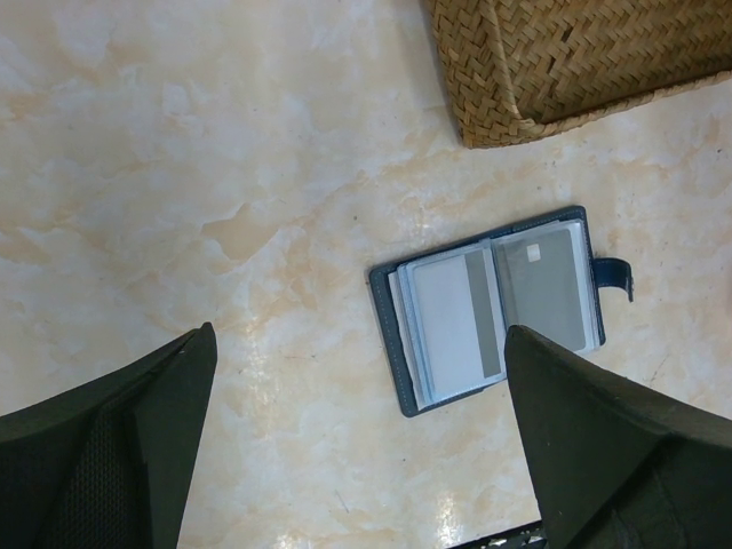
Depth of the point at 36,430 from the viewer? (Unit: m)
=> 0.072m.
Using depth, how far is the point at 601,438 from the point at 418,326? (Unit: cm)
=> 22.2cm.
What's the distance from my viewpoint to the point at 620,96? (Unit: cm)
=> 34.1cm.
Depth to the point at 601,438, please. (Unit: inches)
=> 3.6in.
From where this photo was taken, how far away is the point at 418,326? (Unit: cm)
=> 31.2cm.
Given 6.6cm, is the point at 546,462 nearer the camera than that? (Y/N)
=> N.
